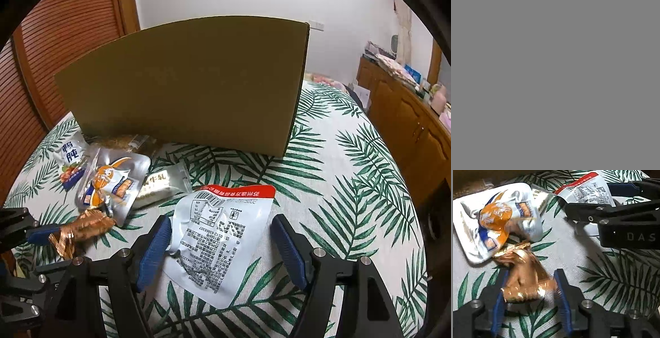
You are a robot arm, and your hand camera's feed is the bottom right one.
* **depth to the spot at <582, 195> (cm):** 17
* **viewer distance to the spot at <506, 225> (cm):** 13
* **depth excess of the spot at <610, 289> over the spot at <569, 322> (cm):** 6
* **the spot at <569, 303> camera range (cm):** 9
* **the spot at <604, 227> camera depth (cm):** 11
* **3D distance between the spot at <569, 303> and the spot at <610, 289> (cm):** 7
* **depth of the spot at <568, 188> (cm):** 18
